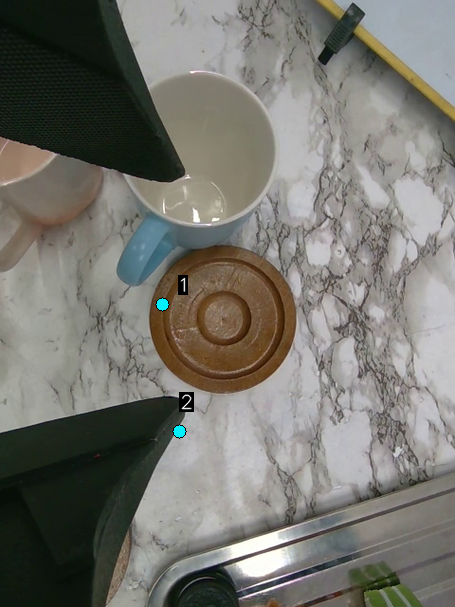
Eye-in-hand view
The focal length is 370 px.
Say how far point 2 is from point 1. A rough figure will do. About 96 millimeters.
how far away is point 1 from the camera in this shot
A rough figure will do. Its depth is about 272 millimeters.
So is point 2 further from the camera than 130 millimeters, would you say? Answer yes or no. yes
